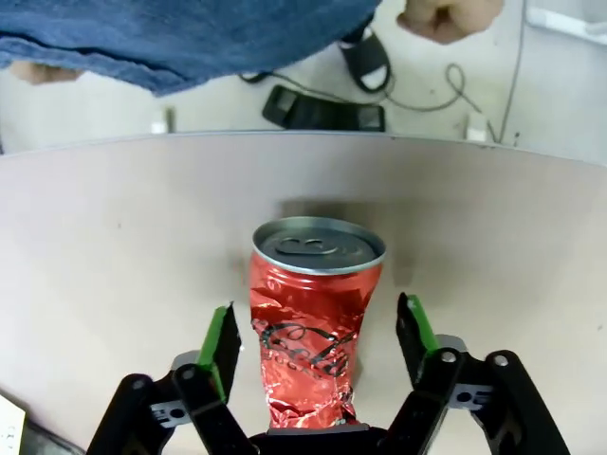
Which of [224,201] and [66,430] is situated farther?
[66,430]

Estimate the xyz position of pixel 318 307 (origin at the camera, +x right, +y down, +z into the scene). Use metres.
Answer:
(0.007, 0.024, 0.117)

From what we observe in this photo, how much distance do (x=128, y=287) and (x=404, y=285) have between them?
168 mm

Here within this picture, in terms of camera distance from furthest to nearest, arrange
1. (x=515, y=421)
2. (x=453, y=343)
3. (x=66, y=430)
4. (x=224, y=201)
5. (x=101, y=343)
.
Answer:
(x=66, y=430), (x=101, y=343), (x=224, y=201), (x=453, y=343), (x=515, y=421)

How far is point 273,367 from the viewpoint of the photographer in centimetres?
13.0

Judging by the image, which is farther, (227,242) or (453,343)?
(227,242)

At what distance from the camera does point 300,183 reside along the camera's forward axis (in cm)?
15.3

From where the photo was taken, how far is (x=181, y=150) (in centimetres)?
16.4

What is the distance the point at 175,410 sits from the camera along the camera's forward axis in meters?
0.096

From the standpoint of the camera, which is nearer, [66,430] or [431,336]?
[431,336]

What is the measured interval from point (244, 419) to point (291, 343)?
0.451ft

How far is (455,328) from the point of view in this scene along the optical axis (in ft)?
0.516

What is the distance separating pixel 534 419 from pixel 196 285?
170mm

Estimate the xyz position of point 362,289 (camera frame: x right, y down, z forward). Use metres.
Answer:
(0.023, 0.018, 0.119)

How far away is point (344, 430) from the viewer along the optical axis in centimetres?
8.1

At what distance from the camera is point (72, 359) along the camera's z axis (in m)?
0.265

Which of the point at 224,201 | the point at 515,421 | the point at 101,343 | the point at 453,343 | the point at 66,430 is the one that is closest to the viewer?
the point at 515,421

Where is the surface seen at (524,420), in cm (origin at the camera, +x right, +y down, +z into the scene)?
(5.9, 4.7, 6.6)

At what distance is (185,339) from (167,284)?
0.039 m

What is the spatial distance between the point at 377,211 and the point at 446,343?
6.4 cm

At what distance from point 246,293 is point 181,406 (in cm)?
9.0

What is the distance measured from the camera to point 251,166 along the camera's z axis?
156 mm

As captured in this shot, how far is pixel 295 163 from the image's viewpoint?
5.92 inches
